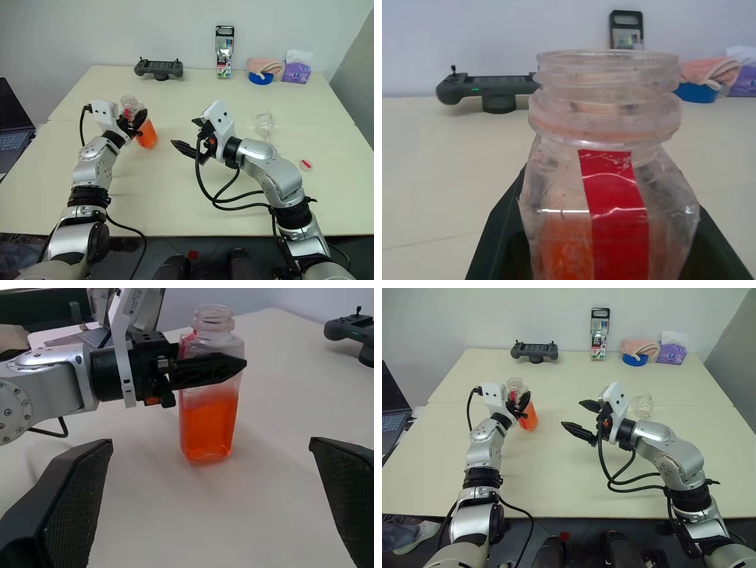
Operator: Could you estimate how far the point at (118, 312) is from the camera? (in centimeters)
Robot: 23.4
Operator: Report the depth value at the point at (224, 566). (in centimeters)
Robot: 24.0
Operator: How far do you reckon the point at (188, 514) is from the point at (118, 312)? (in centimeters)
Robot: 19.1
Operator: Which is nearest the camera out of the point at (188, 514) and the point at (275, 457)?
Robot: point at (188, 514)
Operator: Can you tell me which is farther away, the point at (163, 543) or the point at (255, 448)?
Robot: point at (255, 448)
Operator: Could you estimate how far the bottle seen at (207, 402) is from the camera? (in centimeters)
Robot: 29.0
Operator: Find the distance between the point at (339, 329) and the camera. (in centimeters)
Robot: 55.6
